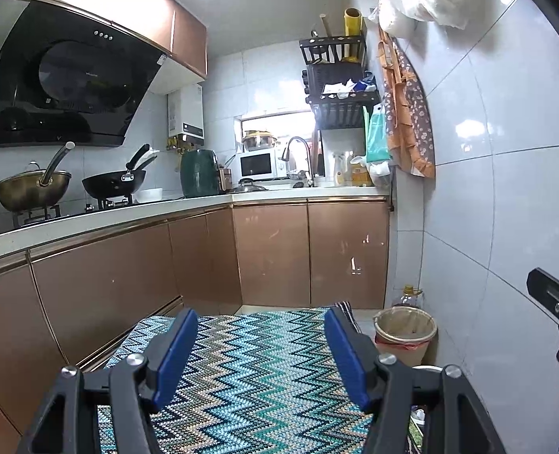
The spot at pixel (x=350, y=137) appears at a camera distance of 172.6 cm.
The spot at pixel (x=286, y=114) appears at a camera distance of 190.2 cm.
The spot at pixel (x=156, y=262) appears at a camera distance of 77.4 cm.
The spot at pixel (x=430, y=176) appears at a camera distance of 84.8 cm.
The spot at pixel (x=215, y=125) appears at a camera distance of 194.5 cm.
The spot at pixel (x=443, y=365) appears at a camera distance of 63.0 cm.
